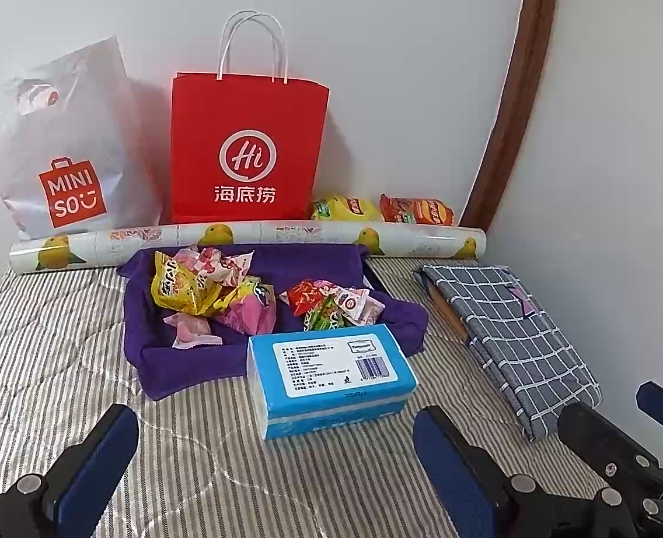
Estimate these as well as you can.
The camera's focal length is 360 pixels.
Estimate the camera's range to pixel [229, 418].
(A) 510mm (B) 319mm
(B) 319mm
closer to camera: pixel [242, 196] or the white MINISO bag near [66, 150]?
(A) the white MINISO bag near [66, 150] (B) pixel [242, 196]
(A) the white MINISO bag near [66, 150]
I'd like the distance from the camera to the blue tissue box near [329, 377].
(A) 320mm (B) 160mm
(A) 320mm
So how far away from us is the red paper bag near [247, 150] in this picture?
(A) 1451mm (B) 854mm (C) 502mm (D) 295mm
(C) 502mm
